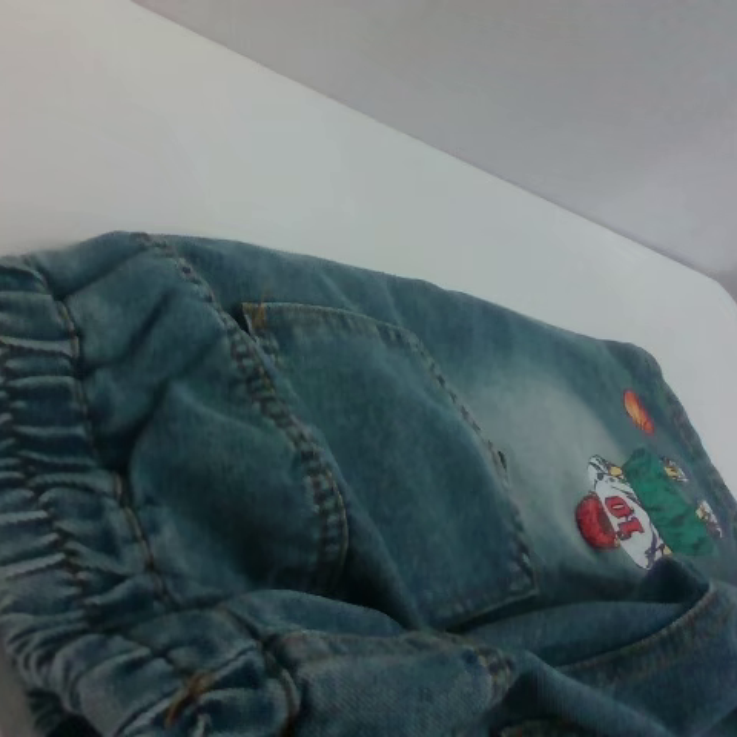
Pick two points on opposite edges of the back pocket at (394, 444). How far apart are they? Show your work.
Actual span ≈ 12.6 cm
Edge pixels: (345, 311), (461, 621)
Span in pixels = √((461 − 345)² + (621 − 311)²) = 331 px
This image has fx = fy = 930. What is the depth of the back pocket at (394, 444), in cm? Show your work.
Distance = focal length × actual span / span in pixels = 930 × 12.6 / 331 = 35.4 cm
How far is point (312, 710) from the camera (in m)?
0.21
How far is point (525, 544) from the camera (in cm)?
38.8
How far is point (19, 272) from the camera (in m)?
0.26
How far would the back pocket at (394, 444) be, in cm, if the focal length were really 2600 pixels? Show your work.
Distance = focal length × actual span / span in pixels = 2600 × 12.6 / 331 = 99.0 cm
